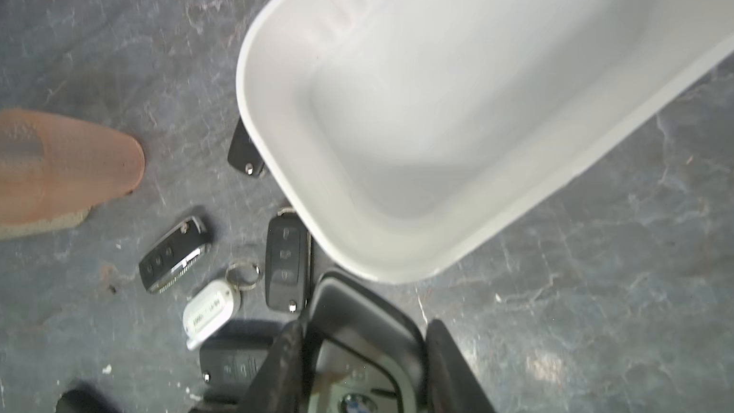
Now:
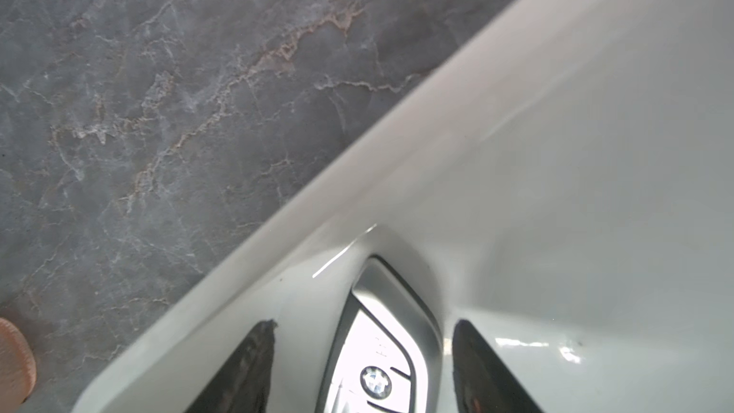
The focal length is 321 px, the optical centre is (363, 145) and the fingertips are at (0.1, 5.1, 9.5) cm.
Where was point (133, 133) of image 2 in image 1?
[237, 1]
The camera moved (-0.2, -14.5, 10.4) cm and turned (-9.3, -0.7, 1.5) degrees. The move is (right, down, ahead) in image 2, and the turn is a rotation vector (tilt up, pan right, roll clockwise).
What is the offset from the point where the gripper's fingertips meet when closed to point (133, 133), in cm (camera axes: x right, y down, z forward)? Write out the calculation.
In image 1: (237, 1)
Lens distortion: small, but non-square pixels can throw off triangulation
Estimated depth: about 14.2 cm
Right of the camera = (x - centre x) * depth / focal length = (133 - 363) * 14.2 / 321 = -10.2 cm
Down from the camera = (y - centre y) * depth / focal length = (133 - 145) * 14.2 / 321 = -0.5 cm
Offset = (right, down, depth) - fingertips = (-10.2, -0.5, 14.2) - (0.1, 5.1, 9.5) = (-10.3, -5.6, 4.7) cm
Between the fingers? no
